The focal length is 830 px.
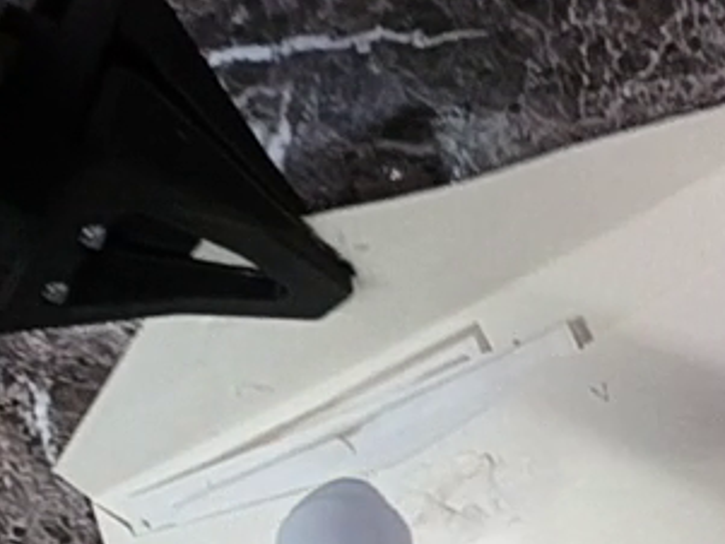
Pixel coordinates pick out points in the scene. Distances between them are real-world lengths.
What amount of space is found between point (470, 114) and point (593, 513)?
0.348 feet

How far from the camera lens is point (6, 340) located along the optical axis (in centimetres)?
28.2

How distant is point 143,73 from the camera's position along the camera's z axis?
0.15 m

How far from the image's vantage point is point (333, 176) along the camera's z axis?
23.0cm

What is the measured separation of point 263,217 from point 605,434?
3.65 inches

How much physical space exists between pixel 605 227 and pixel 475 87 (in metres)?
0.05

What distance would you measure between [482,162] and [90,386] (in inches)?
5.73

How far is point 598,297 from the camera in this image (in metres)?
0.19

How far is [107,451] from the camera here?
0.786 feet

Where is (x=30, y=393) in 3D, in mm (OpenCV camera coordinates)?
(-117, 42, 272)

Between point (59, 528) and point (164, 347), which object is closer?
point (164, 347)

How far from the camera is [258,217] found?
0.16 metres

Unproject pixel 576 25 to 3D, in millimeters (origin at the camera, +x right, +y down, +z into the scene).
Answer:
(56, -65, 205)

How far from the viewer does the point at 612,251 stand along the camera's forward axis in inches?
7.44

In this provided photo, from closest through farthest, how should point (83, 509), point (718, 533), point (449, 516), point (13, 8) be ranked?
point (13, 8)
point (718, 533)
point (449, 516)
point (83, 509)

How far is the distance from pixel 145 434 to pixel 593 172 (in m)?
0.14

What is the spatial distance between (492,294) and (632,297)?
0.113 feet

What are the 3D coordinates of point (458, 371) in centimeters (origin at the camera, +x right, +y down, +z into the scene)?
(2.4, 2.4, 20.1)

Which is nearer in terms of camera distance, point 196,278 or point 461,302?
point 196,278

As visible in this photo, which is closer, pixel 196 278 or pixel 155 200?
pixel 155 200

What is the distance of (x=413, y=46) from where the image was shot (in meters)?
0.23

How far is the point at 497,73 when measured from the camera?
213 millimetres

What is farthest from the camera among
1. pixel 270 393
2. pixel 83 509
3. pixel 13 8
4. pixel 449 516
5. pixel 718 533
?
pixel 83 509
